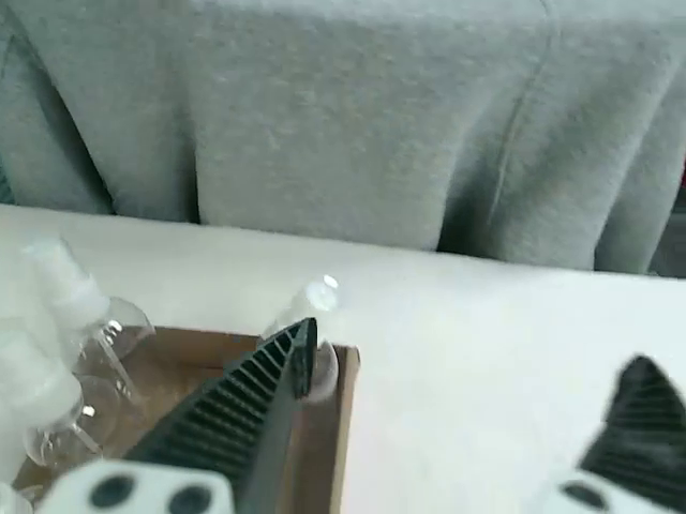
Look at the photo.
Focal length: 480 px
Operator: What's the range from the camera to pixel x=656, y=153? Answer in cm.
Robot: About 28.7 cm
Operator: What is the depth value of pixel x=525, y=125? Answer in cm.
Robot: About 27.8 cm
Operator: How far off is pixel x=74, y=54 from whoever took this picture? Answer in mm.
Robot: About 301 mm
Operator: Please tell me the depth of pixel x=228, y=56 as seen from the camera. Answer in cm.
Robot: About 26.0 cm
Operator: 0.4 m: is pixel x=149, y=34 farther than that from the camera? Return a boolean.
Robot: False
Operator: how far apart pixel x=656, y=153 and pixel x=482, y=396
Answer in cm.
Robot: About 17.8 cm
